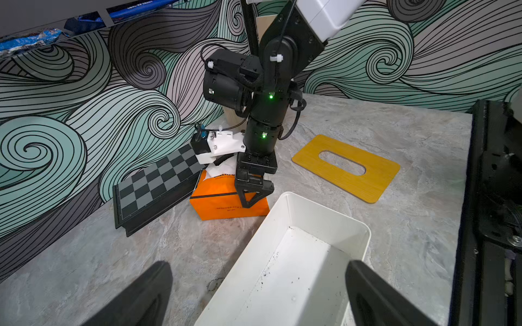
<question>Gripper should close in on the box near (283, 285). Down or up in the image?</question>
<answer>down</answer>
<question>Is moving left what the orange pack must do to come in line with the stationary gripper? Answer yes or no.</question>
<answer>no</answer>
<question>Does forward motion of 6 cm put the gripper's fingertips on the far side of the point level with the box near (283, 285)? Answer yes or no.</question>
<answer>no</answer>
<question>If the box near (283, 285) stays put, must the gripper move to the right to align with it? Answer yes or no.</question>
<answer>yes</answer>
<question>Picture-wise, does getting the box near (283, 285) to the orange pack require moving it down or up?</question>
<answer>up</answer>
